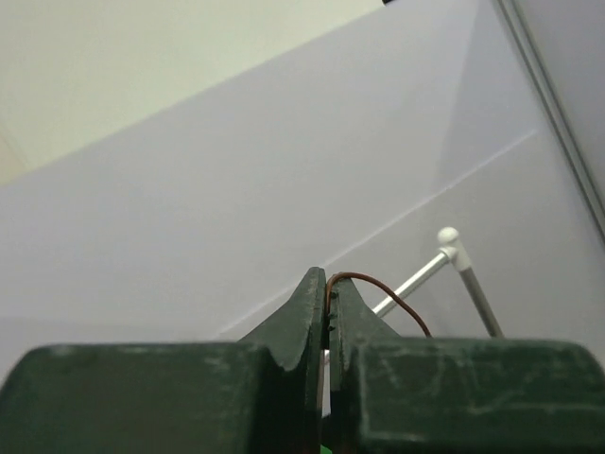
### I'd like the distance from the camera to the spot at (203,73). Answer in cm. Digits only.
73.6

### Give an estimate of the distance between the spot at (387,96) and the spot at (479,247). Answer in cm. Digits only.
35.3

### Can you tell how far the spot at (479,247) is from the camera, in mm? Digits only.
803

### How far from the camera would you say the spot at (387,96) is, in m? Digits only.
0.763

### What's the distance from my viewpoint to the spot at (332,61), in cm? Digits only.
73.7

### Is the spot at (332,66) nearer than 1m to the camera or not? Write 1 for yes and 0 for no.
1

